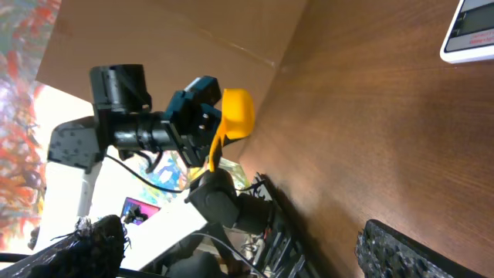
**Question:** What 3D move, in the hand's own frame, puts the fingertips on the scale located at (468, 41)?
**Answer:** Right: 19.6 cm / up: 5.8 cm / forward: 16.4 cm.

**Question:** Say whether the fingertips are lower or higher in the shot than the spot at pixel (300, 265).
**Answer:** Higher.

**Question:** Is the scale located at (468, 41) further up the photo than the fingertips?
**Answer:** Yes.

